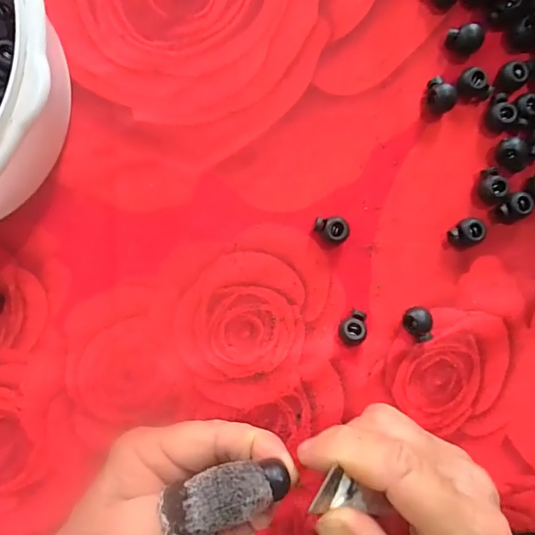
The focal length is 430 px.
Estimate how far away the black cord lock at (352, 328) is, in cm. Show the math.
Edge pixels: (353, 310), (353, 346)
Actual size: about 2.0 cm
Size in the image = 346 - 310 = 36 px
Depth = focal length * actual size / size in the image = 430 * 2.0 / 36 = 23.9 cm
